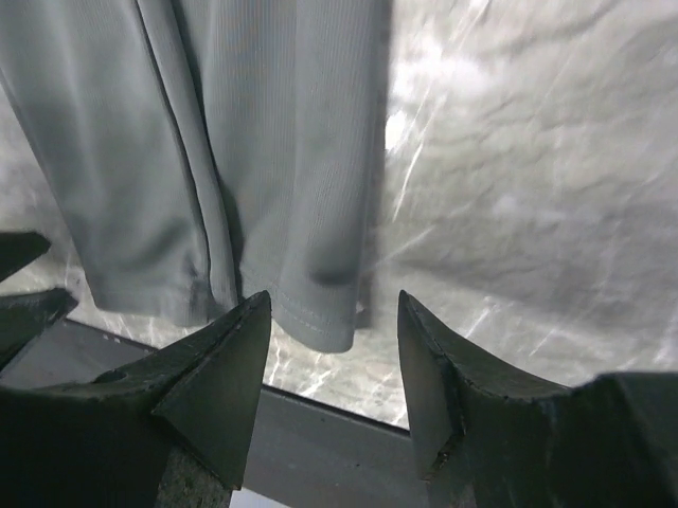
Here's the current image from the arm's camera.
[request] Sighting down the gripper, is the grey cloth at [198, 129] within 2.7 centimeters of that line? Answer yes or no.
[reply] No.
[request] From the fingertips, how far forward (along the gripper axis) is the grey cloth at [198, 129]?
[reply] 6.9 centimeters.
